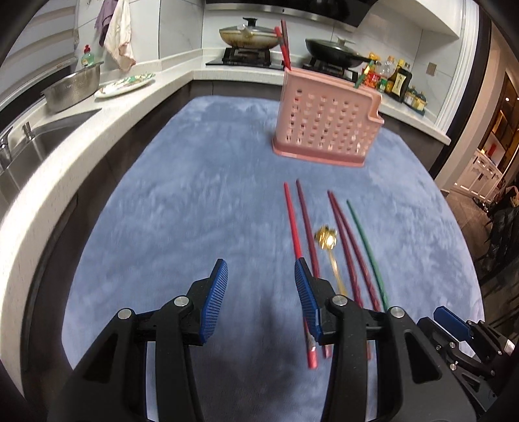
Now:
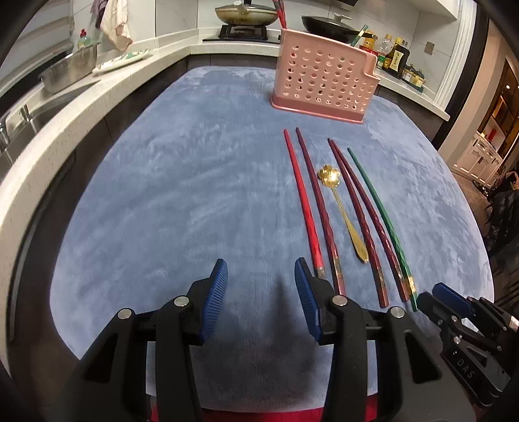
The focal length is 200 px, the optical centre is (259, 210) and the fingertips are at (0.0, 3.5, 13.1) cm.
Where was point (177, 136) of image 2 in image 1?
[178, 188]
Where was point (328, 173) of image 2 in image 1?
[325, 236]
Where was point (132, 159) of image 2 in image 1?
[134, 210]
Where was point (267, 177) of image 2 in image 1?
[266, 241]
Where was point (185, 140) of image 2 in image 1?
[186, 194]
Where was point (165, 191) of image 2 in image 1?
[168, 252]
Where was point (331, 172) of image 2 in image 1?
[328, 234]
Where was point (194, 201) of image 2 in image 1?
[196, 266]
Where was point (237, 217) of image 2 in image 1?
[236, 284]
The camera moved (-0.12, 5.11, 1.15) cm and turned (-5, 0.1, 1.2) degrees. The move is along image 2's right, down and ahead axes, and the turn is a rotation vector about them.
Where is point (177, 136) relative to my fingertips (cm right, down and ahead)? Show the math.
Same point in image 1: (178, 188)
Lens distortion: too large to triangulate
Depth: about 24.7 cm
Right of the camera: about -11.5 cm
Down from the camera: about -10.2 cm
Offset = (right, down, depth) - fingertips = (-11.5, -10.2, 24.7) - (0.0, 3.5, 13.1) = (-11.5, -13.7, 11.6) cm
Would closing now pinch that exact spot? no
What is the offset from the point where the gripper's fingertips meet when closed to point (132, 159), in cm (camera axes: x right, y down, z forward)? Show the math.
Same point in image 1: (134, 210)
Lens distortion: too large to triangulate
Depth: about 21.7 cm
Right of the camera: about -16.7 cm
Down from the camera: about -6.7 cm
Offset = (right, down, depth) - fingertips = (-16.7, -6.7, 21.7) - (0.0, 3.5, 13.1) = (-16.7, -10.2, 8.6) cm
Would closing now pinch that exact spot? no
